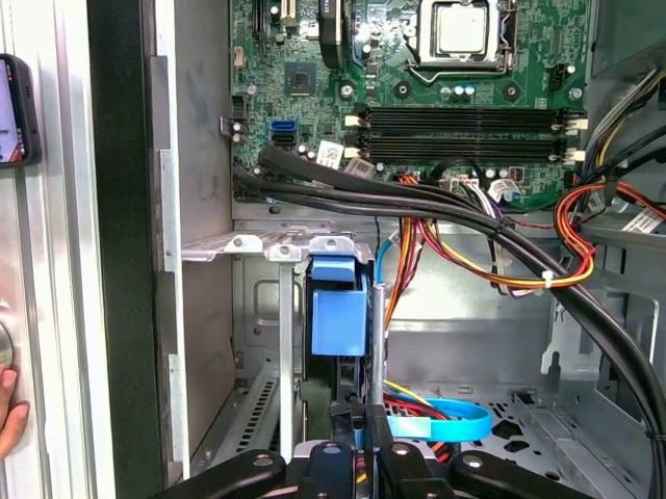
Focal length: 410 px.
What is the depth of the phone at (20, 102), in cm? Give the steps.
Real span: about 7.7 cm
Edges: (20, 59), (20, 164)
Span in the image = 164 - 59 = 105 px
Distance = focal length * real span / span in the image = 410 * 7.7 / 105 = 30.1 cm
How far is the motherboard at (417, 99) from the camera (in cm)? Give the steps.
Real span: about 24.4 cm
Edges: (232, 94), (583, 105)
Span in the image = sqrt((583 - 232)^2 + (105 - 94)^2) = 351 px
Distance = focal length * real span / span in the image = 410 * 24.4 / 351 = 28.5 cm
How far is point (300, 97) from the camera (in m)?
0.288
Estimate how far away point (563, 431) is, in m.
0.279
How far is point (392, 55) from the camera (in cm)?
28.3
